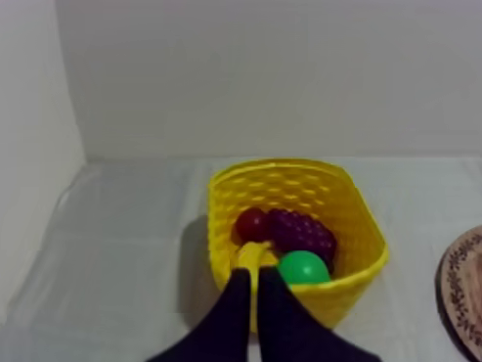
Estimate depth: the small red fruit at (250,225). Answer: ~51.8 cm
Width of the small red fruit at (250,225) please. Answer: ~4.5 cm
